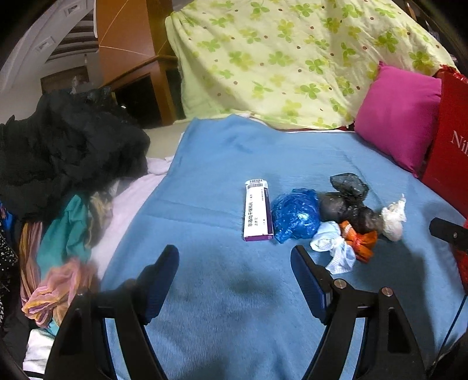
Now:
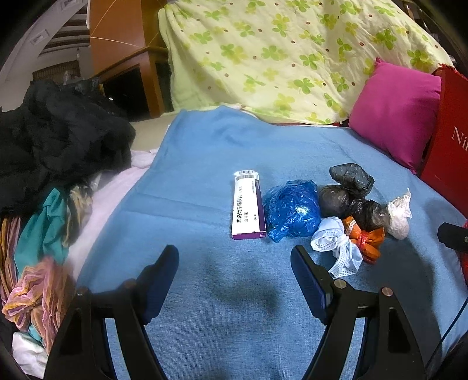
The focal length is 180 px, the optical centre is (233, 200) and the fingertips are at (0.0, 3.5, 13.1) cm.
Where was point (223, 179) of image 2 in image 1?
[234, 185]
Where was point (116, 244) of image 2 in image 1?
[139, 245]
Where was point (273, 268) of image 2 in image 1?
[278, 264]
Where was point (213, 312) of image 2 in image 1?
[227, 301]
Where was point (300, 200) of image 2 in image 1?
[302, 207]
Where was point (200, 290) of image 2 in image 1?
[216, 283]
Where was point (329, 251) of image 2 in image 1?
[327, 251]
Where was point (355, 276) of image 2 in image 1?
[351, 274]
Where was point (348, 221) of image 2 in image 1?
[344, 225]
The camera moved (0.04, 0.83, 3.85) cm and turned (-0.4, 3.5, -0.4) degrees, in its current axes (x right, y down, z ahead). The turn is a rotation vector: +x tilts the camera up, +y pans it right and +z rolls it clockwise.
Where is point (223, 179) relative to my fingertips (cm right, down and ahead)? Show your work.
Match in image 1: (234, 185)
Lens distortion: small
With the camera's turn undone = (234, 185) rotated by (0.4, -3.5, 0.4) degrees = (223, 184)
Disparity in y = 184 − 179 = 5 px, too small to triangulate
Estimated depth ≈ 35.3 cm
Right of the camera ≈ -1.9 cm
Down from the camera ≈ -4.3 cm
From the fingertips = (right, down, depth) − fingertips = (-1.9, -4.3, 35.3) − (0.0, 3.5, 13.1) = (-1.9, -7.8, 22.2) cm
Between the fingers? no
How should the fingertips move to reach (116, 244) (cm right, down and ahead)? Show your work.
Match in image 1: (139, 245)
Lens distortion: too large to triangulate
Estimated depth ≈ 24.7 cm
Right of the camera ≈ -19.6 cm
Down from the camera ≈ 7.3 cm
From the fingertips = (right, down, depth) − fingertips = (-19.6, 7.3, 24.7) − (0.0, 3.5, 13.1) = (-19.6, 3.8, 11.6) cm
Between the fingers? no
